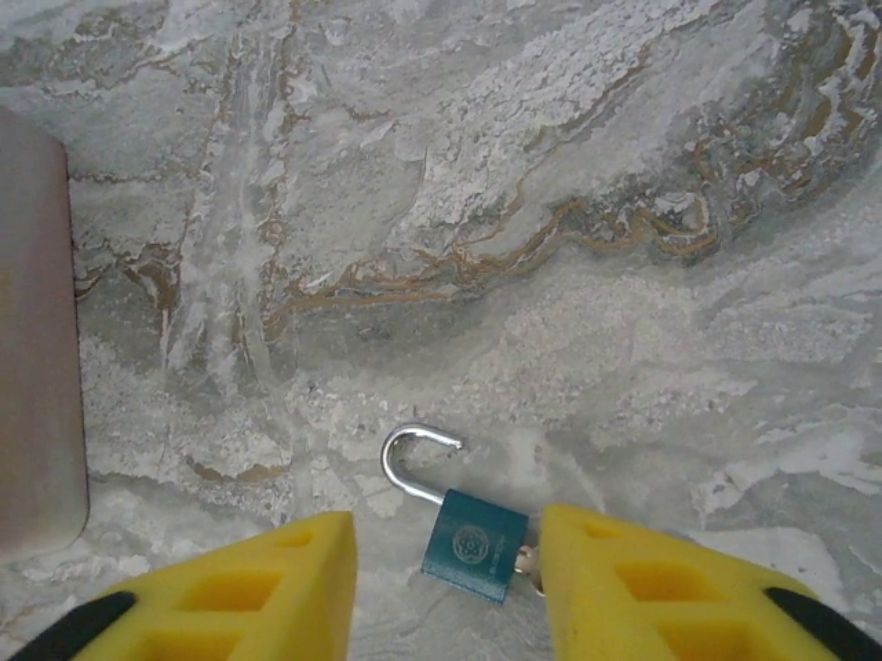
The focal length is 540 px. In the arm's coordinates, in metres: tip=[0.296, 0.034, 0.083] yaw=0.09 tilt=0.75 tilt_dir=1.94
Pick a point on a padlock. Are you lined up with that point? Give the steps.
Padlock: at (476, 547)
Spot straight below the gripper: (503, 513)
Gap right in the image ≈ -0.008 m
Gap up in the image ≈ -0.009 m
Image right, in the arm's axes = (cos(yaw), sin(yaw)) = (cos(0.09), sin(0.09)) = (0.996, 0.090)
Image up, in the arm's axes = (-sin(yaw), cos(yaw)) = (-0.090, 0.996)
Move = gap right · image right + gap up · image up = -0.008 · (0.996, 0.090) + (-0.009) · (-0.090, 0.996) = (-0.007, -0.010) m
New position = tip + move = (0.296, 0.034) + (-0.007, -0.010) = (0.289, 0.024) m
Distance to move = √((-0.007)² + (-0.010)²) = 0.012 m
Lined up (within 0.02 m)? 0.012 < 0.02, so yes
